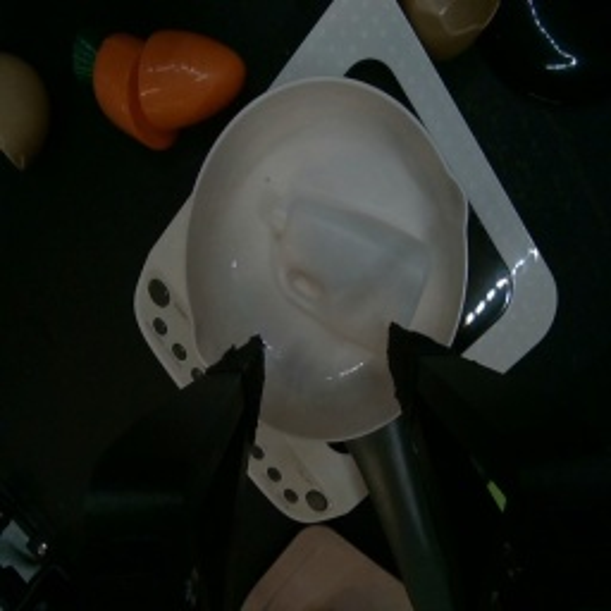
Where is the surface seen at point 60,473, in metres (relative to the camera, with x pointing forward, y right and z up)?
(0.266, -0.177, -0.092)

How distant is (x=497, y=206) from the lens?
0.168 m

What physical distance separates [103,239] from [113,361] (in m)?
0.060

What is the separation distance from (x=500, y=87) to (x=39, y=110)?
0.235 metres

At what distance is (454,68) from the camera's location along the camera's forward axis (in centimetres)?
17.8

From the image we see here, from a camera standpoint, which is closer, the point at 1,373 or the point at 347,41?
the point at 347,41

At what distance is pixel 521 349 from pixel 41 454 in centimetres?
31.2

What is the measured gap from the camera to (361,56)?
16.2 cm

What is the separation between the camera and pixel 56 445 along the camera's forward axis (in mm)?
261

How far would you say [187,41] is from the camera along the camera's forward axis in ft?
0.553

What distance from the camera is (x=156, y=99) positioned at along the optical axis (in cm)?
17.0

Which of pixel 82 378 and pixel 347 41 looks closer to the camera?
pixel 347 41

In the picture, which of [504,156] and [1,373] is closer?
[504,156]

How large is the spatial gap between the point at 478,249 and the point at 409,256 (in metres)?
0.039

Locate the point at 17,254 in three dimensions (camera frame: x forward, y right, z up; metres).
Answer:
(0.235, -0.183, 0.023)

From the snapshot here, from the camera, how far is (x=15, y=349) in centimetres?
24.9

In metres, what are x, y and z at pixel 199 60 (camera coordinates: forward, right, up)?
(0.167, -0.048, 0.081)

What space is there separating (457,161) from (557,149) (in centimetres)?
5.8

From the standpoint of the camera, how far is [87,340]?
24.1 centimetres

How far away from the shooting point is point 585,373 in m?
0.201

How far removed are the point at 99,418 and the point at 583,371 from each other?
0.297 metres
